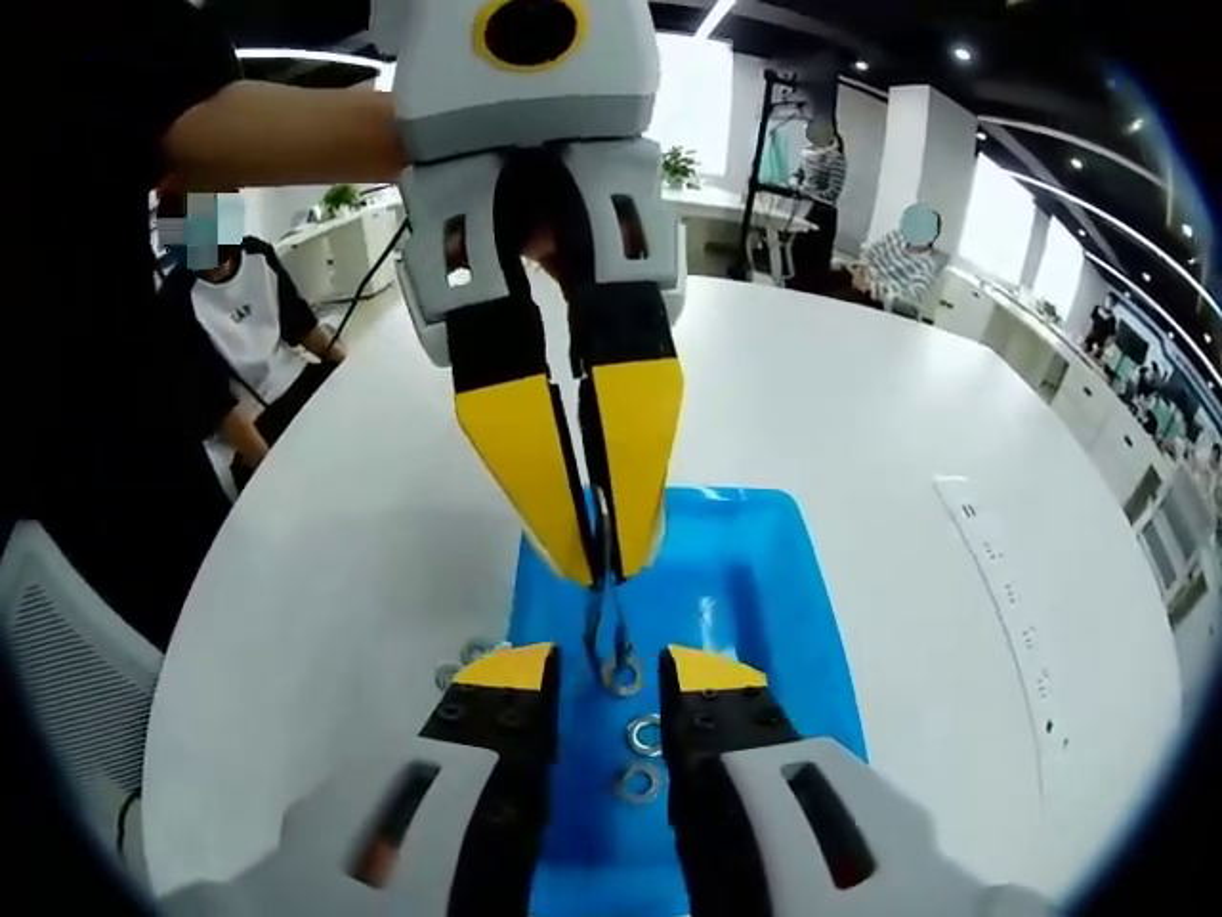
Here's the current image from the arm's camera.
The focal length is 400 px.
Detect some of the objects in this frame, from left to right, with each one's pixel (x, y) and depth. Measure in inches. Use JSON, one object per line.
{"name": "white cabinet", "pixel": [329, 260], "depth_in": 93.6}
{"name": "green potted plant", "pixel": [338, 199], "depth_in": 88.8}
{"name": "green potted plant", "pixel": [678, 167], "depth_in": 88.7}
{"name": "blue plastic tray", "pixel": [736, 574], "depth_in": 7.8}

